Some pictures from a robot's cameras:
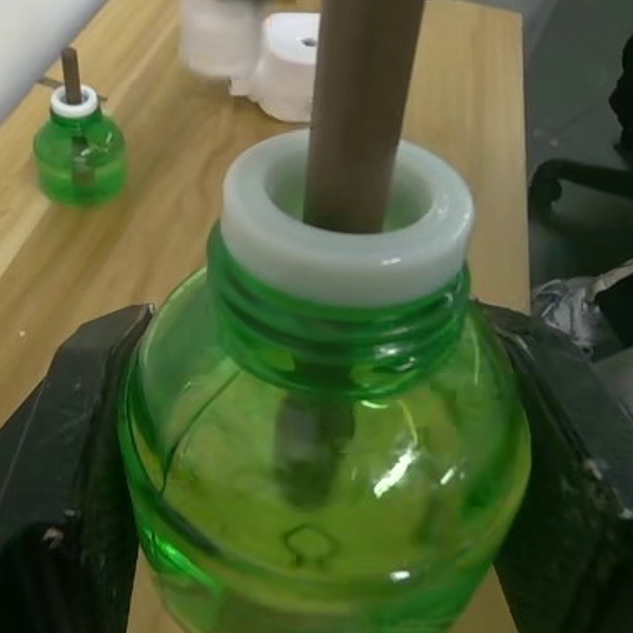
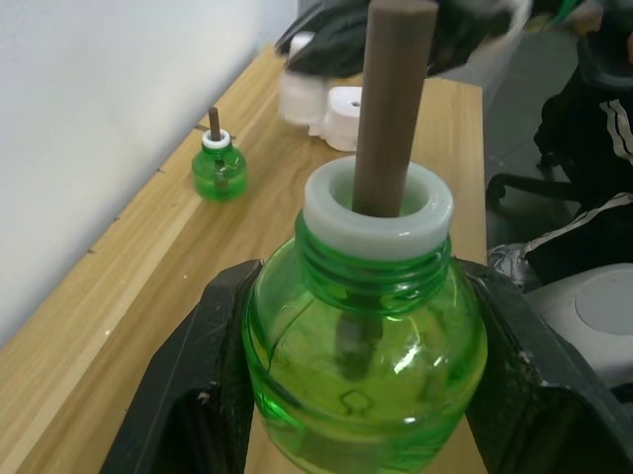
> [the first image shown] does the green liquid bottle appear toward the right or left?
left
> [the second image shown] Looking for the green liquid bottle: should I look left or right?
left
